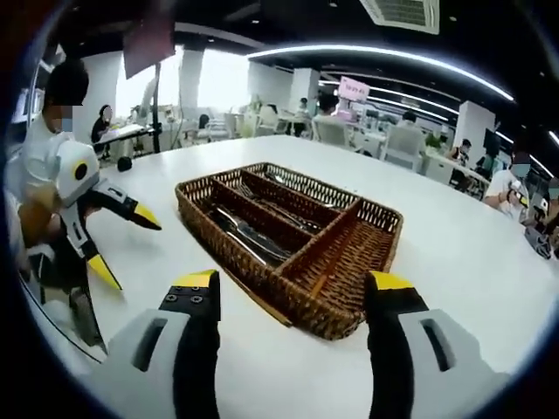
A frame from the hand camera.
how far away is the brown wicker cutlery tray at (x=234, y=262) from the camera in this shot
Answer: 0.205 m.
Out of point (x=229, y=291) and point (x=263, y=133), which one is the farther away?
Answer: Point (x=263, y=133).
Check whether point (x=432, y=200) lies at a greater depth than point (x=336, y=214).
Answer: Yep.
